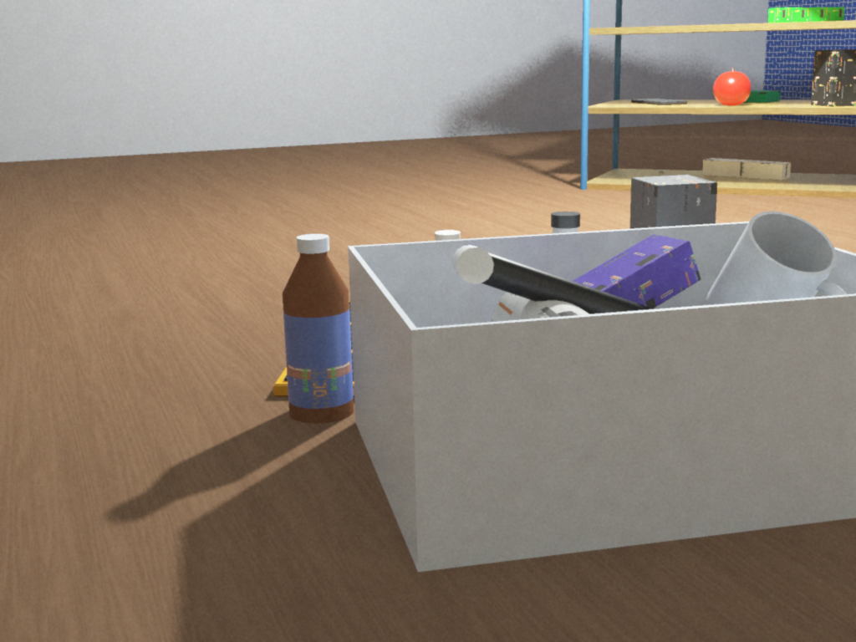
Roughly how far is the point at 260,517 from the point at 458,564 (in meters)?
0.17

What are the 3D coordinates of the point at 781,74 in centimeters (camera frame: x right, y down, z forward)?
(150.0, -104.6, 441.3)

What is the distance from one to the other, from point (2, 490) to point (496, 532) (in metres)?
0.42

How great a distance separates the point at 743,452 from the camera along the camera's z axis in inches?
28.90

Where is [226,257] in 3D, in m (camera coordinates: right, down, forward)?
(-0.347, -0.109, 1.787)

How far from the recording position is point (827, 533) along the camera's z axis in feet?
2.44

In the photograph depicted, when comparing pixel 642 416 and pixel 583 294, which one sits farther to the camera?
pixel 583 294

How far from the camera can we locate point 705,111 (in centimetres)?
236.2

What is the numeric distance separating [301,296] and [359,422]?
0.13m

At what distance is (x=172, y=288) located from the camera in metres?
1.56

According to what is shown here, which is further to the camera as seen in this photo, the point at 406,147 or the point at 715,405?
the point at 406,147

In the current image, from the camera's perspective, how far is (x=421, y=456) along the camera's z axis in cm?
68.3

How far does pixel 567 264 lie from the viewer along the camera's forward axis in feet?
3.24

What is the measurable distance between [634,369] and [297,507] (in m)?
0.29

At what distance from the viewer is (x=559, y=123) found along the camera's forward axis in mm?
4208

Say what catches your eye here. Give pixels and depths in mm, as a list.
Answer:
- mug (770, 276): 766 mm

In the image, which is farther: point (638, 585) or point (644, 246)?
point (644, 246)

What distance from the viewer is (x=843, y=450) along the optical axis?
0.75 metres
